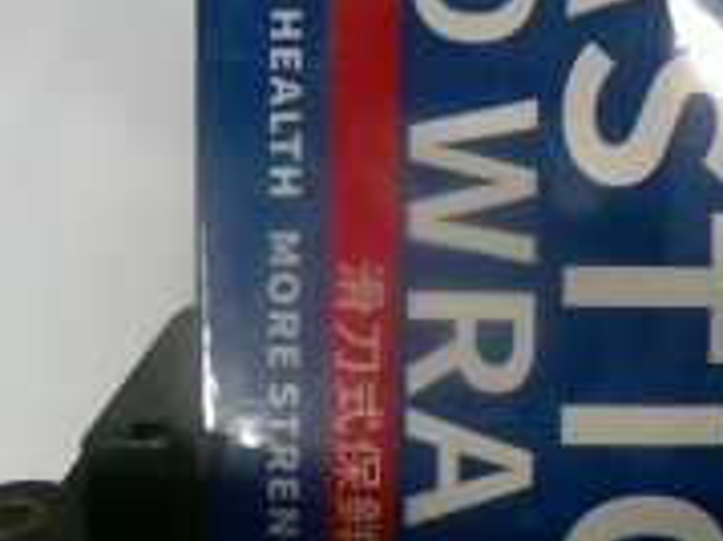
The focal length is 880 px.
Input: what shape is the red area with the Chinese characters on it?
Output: It's a long, straight vertical strip.
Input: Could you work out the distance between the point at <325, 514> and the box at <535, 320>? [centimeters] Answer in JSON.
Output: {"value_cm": 2}
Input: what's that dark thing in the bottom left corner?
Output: It looks like part of the gripper, a dark angular piece with a small hole in it.
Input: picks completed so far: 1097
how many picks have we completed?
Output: We've completed 1097 picks so far.
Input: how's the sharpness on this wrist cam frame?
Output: Soft, a bit blurry
